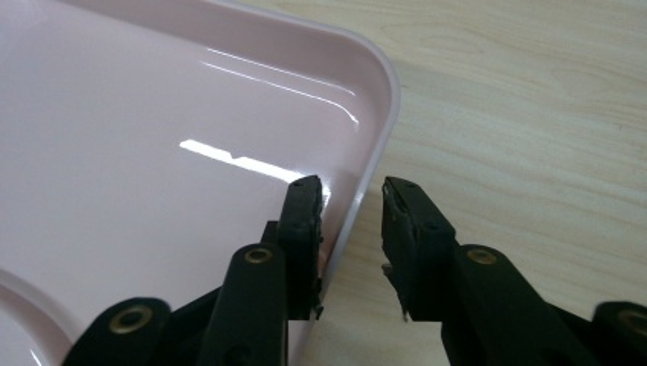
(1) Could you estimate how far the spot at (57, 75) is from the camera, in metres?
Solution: The depth is 0.219 metres.
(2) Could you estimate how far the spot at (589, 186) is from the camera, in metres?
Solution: The depth is 0.175 metres.
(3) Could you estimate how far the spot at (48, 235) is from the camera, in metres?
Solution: The depth is 0.211 metres.
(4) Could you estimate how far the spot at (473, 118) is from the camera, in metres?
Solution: The depth is 0.190 metres.
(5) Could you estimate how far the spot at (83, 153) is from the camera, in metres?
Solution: The depth is 0.211 metres.
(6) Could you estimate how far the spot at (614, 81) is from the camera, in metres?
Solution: The depth is 0.180 metres.
